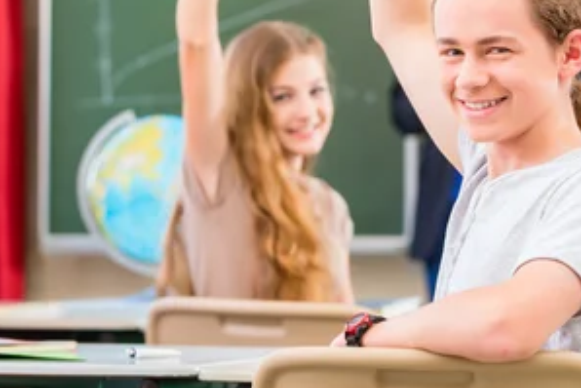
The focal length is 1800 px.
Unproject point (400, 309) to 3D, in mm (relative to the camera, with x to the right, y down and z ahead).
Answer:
(258, 269, 4229)

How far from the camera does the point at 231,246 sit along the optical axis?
396 centimetres

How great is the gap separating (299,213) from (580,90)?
1.60 metres

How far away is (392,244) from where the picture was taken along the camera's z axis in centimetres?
606

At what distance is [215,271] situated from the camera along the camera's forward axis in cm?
399

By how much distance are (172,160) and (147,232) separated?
0.25 m

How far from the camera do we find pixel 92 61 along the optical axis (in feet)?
20.5

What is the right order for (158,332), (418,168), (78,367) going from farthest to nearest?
(418,168) → (158,332) → (78,367)

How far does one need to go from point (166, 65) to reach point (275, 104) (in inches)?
87.9

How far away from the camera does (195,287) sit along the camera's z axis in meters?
4.04

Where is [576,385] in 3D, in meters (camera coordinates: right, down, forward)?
(0.31, 0.21, 1.98)

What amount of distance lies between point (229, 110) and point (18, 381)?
1.35 m

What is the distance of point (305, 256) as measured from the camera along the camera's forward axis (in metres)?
3.91

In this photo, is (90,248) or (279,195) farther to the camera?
(90,248)

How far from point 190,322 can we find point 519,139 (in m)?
1.46

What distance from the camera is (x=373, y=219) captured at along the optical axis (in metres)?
6.08

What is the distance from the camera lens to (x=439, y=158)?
227 inches

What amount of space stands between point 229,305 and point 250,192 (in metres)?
0.58

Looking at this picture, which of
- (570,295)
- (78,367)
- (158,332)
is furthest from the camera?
(158,332)

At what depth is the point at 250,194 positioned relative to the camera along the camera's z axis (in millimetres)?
3924

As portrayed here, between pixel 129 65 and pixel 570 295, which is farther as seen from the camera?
pixel 129 65

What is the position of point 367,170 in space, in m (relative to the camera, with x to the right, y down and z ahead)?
(0.26, -0.08, 6.09)

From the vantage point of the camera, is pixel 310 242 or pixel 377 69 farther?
pixel 377 69
